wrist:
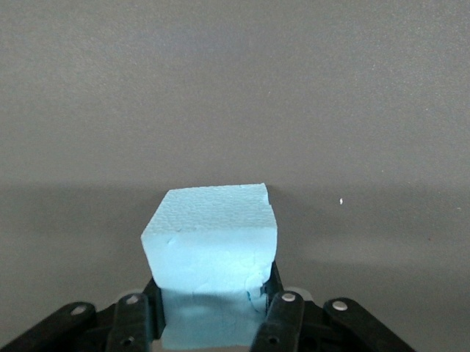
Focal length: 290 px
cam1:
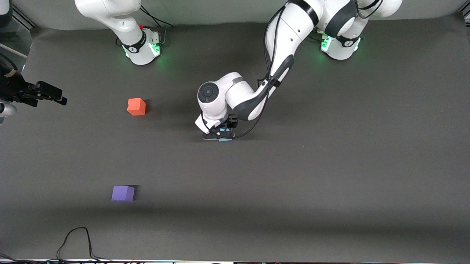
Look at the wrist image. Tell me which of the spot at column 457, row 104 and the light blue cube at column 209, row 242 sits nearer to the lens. the light blue cube at column 209, row 242
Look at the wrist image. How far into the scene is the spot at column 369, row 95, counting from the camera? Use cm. approx. 16.8 centimetres
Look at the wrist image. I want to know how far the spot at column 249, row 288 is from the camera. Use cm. approx. 12.4 centimetres
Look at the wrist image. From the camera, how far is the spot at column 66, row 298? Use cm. approx. 20.3 centimetres
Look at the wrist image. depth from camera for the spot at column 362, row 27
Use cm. approx. 16.2 centimetres
